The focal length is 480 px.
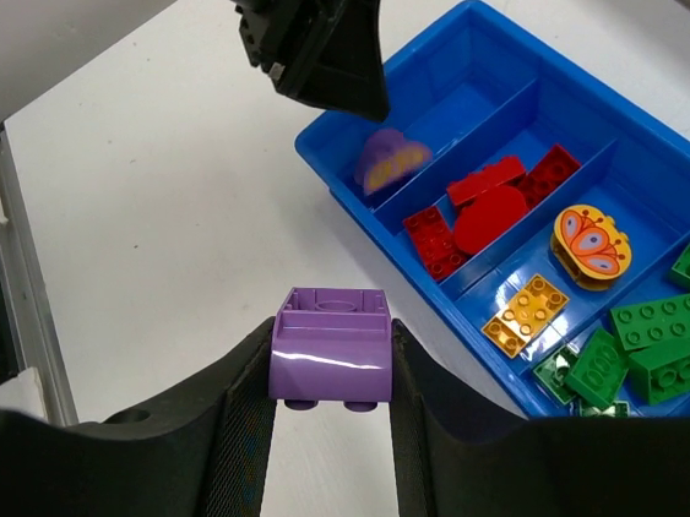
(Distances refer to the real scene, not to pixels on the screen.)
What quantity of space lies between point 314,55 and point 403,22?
1.058 ft

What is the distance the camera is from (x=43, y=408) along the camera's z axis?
478 millimetres

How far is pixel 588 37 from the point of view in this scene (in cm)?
45.5

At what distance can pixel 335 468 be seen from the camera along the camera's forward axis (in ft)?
1.249

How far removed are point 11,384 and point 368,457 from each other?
38.9cm

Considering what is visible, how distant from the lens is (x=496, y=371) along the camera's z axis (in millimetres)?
293

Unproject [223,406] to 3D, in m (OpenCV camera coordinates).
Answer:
(-0.021, 0.026, 0.083)

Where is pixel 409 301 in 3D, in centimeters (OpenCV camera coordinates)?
(5.6, 3.8, 41.3)

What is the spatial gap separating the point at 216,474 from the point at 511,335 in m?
0.316

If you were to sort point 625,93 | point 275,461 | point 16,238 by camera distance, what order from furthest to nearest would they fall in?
point 16,238 > point 625,93 > point 275,461

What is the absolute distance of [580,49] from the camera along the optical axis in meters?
0.454

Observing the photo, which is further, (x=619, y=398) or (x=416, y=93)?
(x=416, y=93)

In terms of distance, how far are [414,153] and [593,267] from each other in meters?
0.163

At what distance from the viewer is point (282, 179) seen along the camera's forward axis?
0.499 metres

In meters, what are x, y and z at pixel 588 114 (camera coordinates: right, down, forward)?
(0.185, -0.109, 0.362)

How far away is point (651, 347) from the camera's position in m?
0.321

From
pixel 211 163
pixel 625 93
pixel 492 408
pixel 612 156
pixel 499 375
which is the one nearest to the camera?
pixel 492 408

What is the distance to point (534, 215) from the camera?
0.356 m

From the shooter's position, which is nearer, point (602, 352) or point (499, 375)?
point (499, 375)

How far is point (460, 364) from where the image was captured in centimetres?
38.2

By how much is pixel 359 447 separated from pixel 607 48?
424mm

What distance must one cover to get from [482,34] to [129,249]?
41.2 cm
